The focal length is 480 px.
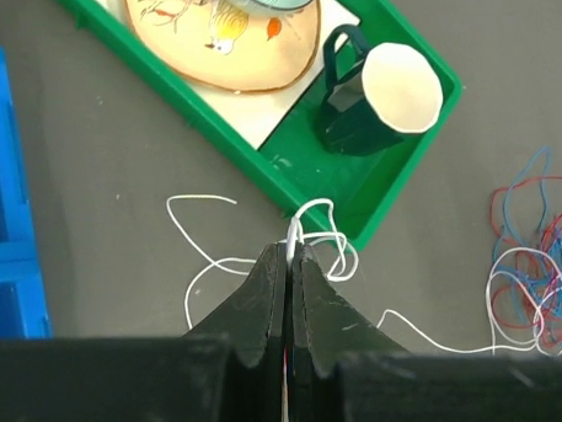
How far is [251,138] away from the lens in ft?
1.46

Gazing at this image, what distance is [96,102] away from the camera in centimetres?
41.5

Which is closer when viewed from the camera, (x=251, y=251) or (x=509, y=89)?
(x=251, y=251)

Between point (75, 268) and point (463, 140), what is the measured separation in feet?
1.50

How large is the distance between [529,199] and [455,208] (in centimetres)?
13.1

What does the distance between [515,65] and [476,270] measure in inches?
12.02

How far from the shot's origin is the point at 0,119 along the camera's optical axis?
0.33 meters

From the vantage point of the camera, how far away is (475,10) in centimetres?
64.4

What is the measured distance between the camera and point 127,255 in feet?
1.33

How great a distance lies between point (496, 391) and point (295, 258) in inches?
3.85

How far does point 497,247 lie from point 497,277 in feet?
0.12

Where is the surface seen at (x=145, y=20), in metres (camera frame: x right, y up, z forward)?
(-0.119, 0.168, 0.417)

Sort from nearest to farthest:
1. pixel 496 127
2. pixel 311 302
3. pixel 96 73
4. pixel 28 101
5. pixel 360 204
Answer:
pixel 311 302 → pixel 28 101 → pixel 96 73 → pixel 360 204 → pixel 496 127

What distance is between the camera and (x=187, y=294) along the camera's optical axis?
0.42 metres

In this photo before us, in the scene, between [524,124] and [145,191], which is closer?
[145,191]

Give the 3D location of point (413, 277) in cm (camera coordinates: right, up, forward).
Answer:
(14.4, -7.2, 52.2)

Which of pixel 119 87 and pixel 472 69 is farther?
pixel 472 69

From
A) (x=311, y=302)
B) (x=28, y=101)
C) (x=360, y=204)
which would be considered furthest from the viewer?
(x=360, y=204)

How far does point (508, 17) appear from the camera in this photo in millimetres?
671

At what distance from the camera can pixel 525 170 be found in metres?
0.63

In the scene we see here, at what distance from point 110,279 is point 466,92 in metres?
0.48

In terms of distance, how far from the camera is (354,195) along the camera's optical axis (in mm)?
499

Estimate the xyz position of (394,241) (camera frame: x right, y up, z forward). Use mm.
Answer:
(122, -33, 519)
